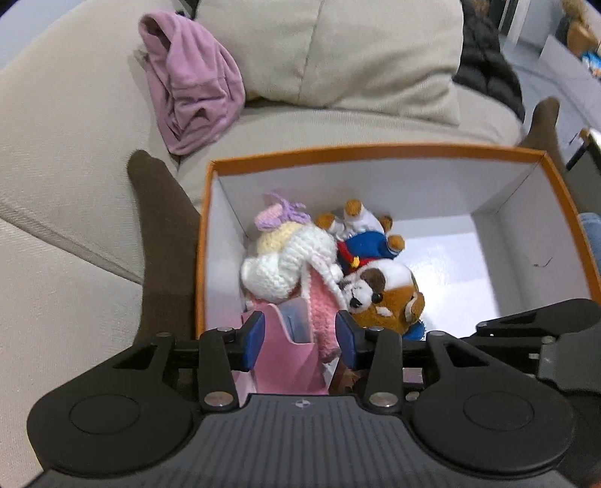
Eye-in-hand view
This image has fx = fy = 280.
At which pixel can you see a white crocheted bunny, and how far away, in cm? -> 285,259, 18.5 cm
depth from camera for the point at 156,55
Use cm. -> about 27.3 cm
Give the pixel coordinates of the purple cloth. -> 191,86
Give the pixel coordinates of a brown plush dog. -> 387,297
